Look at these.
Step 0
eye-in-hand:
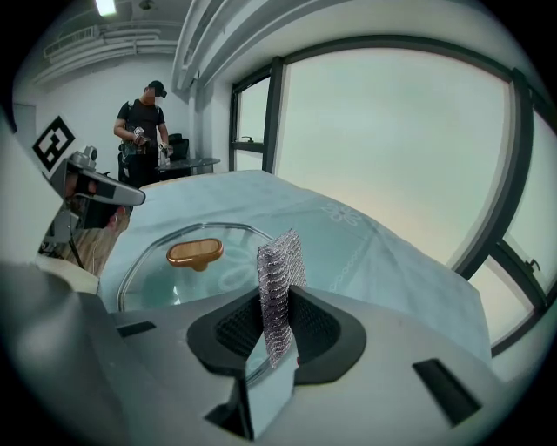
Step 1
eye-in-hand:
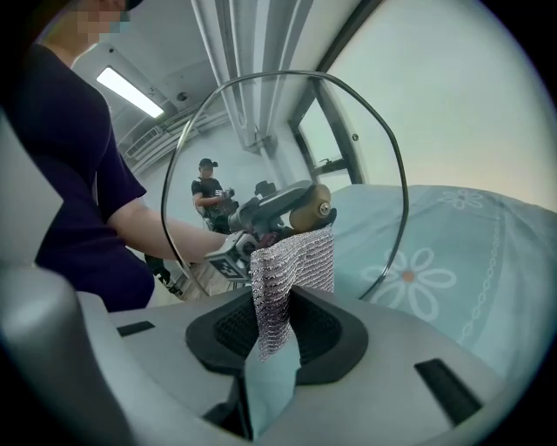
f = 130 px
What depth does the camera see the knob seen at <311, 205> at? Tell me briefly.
0.153m from the camera.

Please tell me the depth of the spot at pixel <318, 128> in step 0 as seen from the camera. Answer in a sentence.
The spot at pixel <318, 128> in step 0 sits about 0.826m away.

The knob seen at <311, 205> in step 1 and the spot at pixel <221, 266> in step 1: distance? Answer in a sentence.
It comes to 0.155m.

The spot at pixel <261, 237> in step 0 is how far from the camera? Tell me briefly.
Looks like 0.296m.

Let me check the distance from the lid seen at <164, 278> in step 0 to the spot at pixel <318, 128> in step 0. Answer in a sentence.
That's roughly 1.133m.

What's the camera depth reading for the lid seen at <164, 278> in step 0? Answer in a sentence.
I'd say 0.170m.

